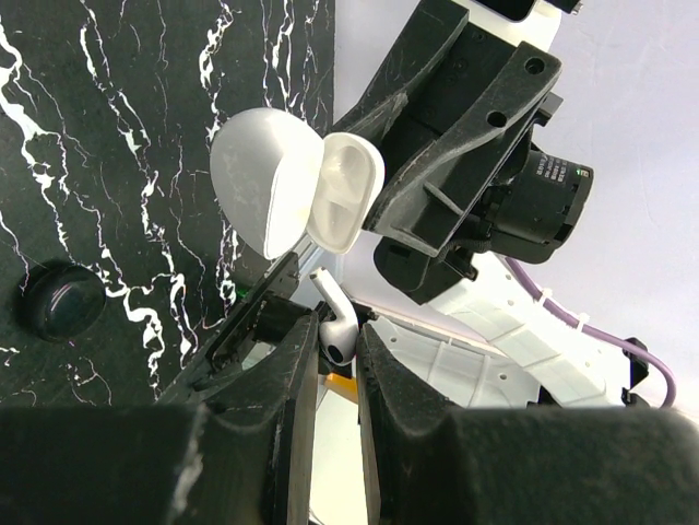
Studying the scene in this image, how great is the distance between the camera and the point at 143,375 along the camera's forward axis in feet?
1.24

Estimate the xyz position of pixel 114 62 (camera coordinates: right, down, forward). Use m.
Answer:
(-0.140, -0.125, 0.260)

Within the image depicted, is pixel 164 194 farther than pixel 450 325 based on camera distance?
No

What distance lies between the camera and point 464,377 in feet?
1.51

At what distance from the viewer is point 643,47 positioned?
43.7 centimetres

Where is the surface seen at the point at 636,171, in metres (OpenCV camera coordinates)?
(0.351, -0.113, 0.503)

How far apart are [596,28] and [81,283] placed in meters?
0.54

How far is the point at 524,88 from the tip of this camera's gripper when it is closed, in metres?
0.13

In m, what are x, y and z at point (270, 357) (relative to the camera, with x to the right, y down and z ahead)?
(-0.017, 0.021, 0.099)

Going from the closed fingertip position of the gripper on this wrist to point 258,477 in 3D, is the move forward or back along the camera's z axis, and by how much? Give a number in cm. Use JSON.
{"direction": "back", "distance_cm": 10.6}

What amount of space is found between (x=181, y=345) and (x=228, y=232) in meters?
0.12

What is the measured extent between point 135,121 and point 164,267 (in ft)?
0.41

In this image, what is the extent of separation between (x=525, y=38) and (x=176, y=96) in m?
0.24

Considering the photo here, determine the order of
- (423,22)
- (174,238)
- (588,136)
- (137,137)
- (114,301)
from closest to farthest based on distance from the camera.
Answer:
1. (423,22)
2. (137,137)
3. (114,301)
4. (174,238)
5. (588,136)

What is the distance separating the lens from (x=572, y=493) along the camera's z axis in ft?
0.10

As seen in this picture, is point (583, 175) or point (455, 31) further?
point (583, 175)

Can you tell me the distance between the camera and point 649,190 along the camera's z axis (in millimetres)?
509

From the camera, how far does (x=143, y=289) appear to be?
34.5 cm

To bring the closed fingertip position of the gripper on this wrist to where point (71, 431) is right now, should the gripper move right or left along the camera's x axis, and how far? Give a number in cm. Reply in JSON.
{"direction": "left", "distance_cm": 1.9}

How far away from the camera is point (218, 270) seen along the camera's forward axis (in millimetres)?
441

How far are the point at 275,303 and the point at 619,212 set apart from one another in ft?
1.48

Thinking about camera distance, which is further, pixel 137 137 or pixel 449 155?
pixel 137 137

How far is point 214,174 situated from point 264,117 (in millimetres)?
28

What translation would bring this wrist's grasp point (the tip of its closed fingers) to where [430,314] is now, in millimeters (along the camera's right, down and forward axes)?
(165, 70, 635)

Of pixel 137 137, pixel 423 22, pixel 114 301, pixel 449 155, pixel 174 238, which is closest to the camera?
pixel 449 155

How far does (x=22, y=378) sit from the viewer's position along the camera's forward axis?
0.27 m

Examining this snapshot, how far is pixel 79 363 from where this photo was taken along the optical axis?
12.01 inches
